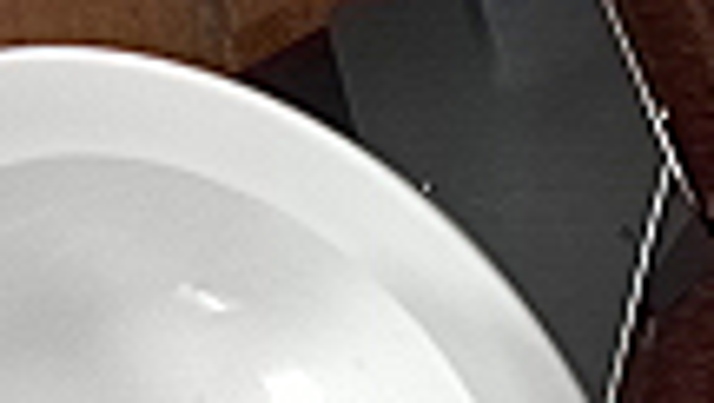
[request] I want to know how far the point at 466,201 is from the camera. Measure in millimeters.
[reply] Around 442mm
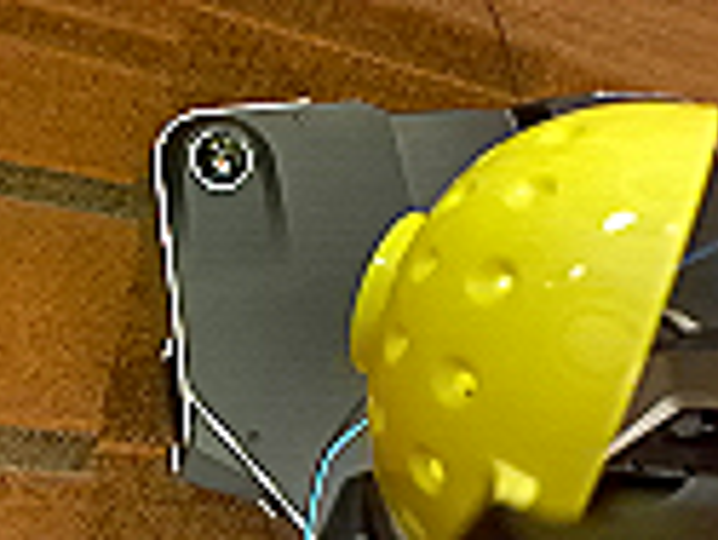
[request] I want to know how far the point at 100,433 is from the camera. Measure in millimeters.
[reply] Around 635mm
